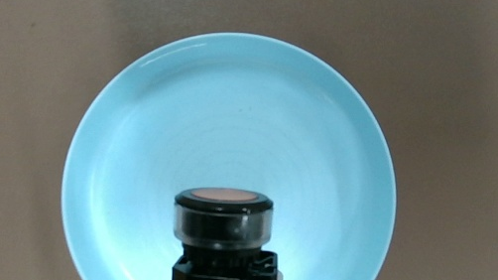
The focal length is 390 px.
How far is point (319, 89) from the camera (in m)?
0.218
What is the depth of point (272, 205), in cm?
14.1
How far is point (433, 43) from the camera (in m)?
0.233
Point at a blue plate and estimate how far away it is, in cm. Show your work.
Pixel: (219, 109)
Endpoints: (64, 179), (395, 189)
Apparent size = sqrt((395 - 64)^2 + (189 - 179)^2) = 331 px
True size: about 18.4 cm
Distance from the camera = focal length * true size / apparent size = 390 * 18.4 / 331 = 21.7 cm
